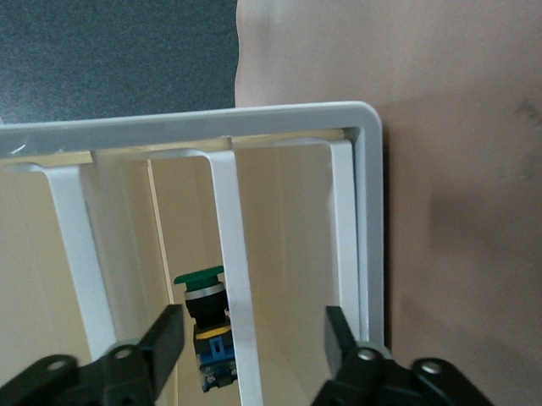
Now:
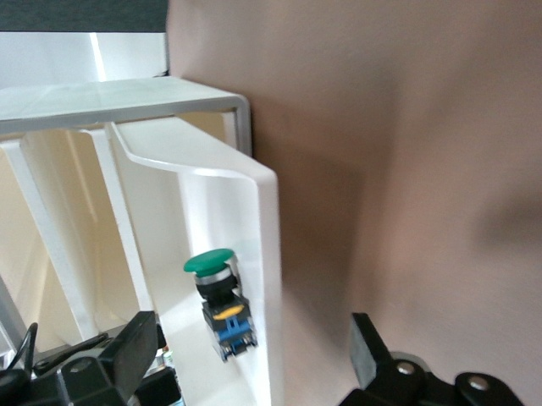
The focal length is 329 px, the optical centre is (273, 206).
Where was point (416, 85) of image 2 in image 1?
out of view
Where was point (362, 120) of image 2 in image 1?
out of view
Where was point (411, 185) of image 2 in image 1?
out of view
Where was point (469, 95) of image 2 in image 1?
out of view
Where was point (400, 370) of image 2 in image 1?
on the gripper
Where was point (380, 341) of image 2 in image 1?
on the gripper
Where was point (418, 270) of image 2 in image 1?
out of view
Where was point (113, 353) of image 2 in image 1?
on the gripper
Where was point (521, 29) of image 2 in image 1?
out of view
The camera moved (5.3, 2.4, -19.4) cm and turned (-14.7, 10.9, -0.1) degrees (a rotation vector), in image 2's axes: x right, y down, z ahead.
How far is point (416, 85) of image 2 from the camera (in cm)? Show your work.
Match in image 1: out of view, so can't triangulate
Estimated depth ≈ 17.1 cm
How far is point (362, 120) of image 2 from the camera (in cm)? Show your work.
Match in image 1: out of view, so can't triangulate
Estimated depth ≈ 21.4 cm
